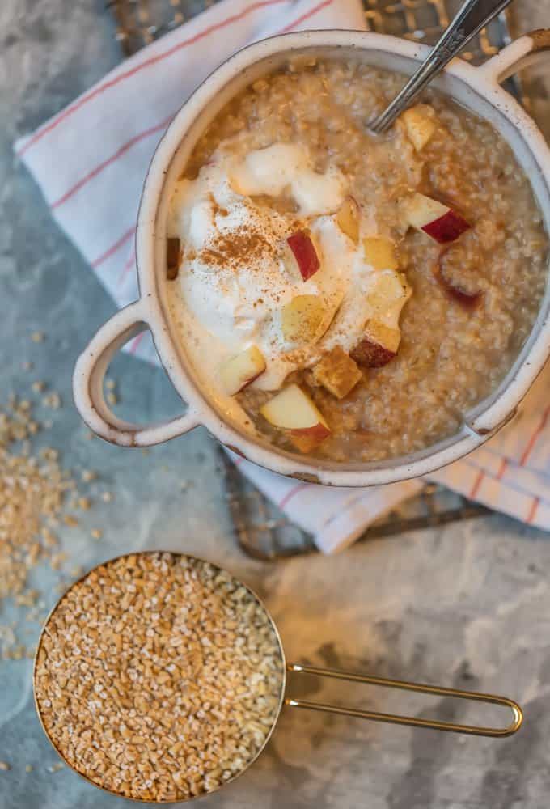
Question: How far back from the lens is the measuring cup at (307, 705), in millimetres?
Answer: around 432 millimetres

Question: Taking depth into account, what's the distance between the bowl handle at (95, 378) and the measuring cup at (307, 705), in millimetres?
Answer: around 129 millimetres

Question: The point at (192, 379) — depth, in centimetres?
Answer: around 38.7 centimetres

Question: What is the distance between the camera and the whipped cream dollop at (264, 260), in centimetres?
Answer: around 38.4 centimetres

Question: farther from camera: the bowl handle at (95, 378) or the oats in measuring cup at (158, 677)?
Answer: the oats in measuring cup

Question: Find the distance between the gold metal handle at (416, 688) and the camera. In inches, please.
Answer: around 17.1 inches

